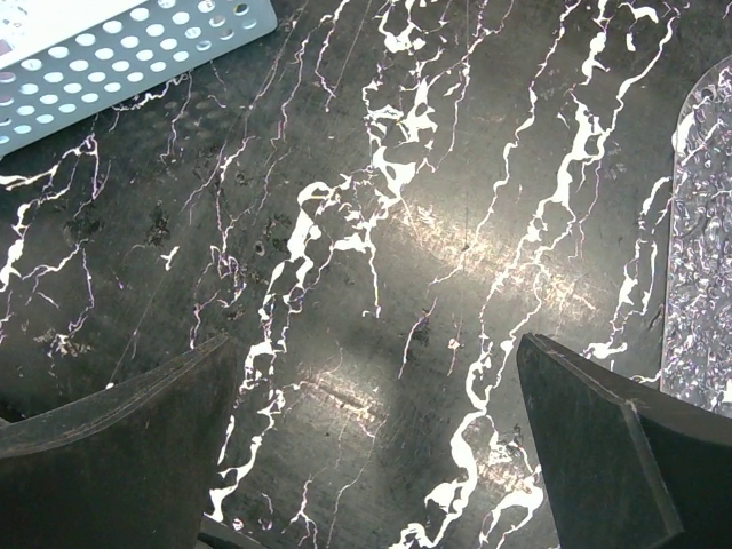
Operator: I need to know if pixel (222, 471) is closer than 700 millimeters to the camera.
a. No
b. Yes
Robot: b
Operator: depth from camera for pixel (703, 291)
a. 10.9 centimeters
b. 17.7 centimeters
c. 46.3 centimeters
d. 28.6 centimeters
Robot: d
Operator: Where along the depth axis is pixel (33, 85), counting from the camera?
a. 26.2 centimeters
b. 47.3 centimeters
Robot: a
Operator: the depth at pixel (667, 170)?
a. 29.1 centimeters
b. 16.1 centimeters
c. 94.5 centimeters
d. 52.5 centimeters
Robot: a
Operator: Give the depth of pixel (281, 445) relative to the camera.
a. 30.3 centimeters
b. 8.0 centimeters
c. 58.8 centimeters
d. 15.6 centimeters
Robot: a
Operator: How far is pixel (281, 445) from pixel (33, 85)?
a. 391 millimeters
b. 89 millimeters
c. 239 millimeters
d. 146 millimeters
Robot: c
